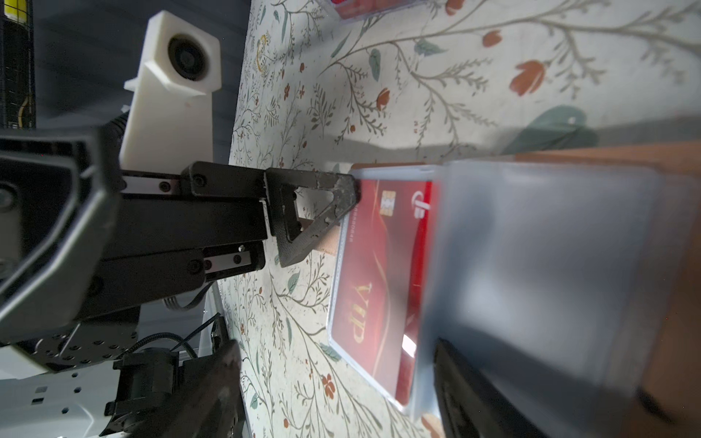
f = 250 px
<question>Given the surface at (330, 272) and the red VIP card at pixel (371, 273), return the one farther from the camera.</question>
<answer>It's the surface at (330, 272).</answer>
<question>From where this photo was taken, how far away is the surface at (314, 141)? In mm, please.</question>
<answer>The depth is 222 mm.</answer>
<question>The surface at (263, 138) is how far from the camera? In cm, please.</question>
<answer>That's 35.3 cm.</answer>
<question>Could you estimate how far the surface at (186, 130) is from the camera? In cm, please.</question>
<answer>15.3 cm, roughly.</answer>
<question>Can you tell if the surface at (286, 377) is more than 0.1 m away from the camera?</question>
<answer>Yep</answer>
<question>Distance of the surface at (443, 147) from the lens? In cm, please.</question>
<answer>Roughly 11.6 cm.</answer>
